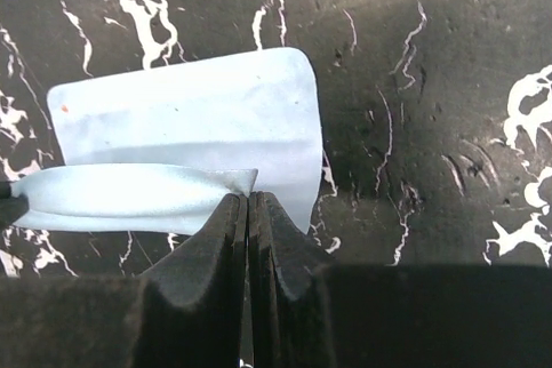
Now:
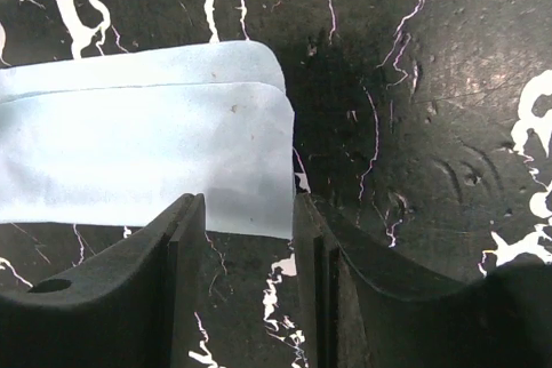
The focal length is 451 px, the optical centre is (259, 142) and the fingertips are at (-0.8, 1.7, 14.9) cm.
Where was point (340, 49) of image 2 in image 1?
[359, 59]
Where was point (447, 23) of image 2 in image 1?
[445, 37]
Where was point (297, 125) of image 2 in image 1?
[325, 123]
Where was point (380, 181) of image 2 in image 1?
[393, 173]
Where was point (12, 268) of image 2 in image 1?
[65, 261]
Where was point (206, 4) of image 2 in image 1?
[254, 23]
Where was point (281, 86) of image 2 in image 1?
[312, 84]
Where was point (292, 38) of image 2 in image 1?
[321, 50]
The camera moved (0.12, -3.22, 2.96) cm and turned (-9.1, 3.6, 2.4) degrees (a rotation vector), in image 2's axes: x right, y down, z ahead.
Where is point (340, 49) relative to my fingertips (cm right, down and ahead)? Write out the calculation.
In image 1: (359, 59)
Lens distortion: small
Corrected for the turn = (359, 59) rotated by (9.1, -3.6, -2.4) degrees = (328, -20)
Parallax in y = -20 - 49 = -69 px
Pixels from centre = -20 - 142 = -162 px
Depth = (focal length * move down - pixels from centre * move ahead) / parallax = (451 * (-3.22) - (-162) * 2.96) / (-69) = (-1452.22 - (-479.52)) / (-69) = -972.7 / (-69) = 14.1 cm
Right of the camera = (x - centre x) * depth / focal length = (340 - 259) * 14.1 / 451 = 2.5 cm
Down from the camera = (y - centre y) * depth / focal length = (49 - 142) * 14.1 / 451 = -2.9 cm
From the fingertips = (right, down, depth) - fingertips = (2.5, -2.9, 14.1) - (-0.8, 1.7, 14.9) = (3.3, -4.6, -0.8) cm
Would the fingertips close on that exact spot? no
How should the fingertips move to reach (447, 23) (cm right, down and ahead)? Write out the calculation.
In image 1: (445, 37)
Lens distortion: small
Corrected for the turn = (445, 37) rotated by (9.1, -3.6, -2.4) degrees = (415, -46)
Parallax in y = -46 - 23 = -69 px
Pixels from centre = -46 - 142 = -188 px
Depth = (focal length * move down - pixels from centre * move ahead) / parallax = (451 * (-3.22) - (-188) * 2.96) / (-69) = (-1452.22 - (-556.48)) / (-69) = -895.74 / (-69) = 13.0 cm
Right of the camera = (x - centre x) * depth / focal length = (447 - 259) * 13.0 / 451 = 5.4 cm
Down from the camera = (y - centre y) * depth / focal length = (23 - 142) * 13.0 / 451 = -3.4 cm
From the fingertips = (right, down, depth) - fingertips = (5.4, -3.4, 13.0) - (-0.8, 1.7, 14.9) = (6.2, -5.1, -1.9) cm
Would the fingertips close on that exact spot? no
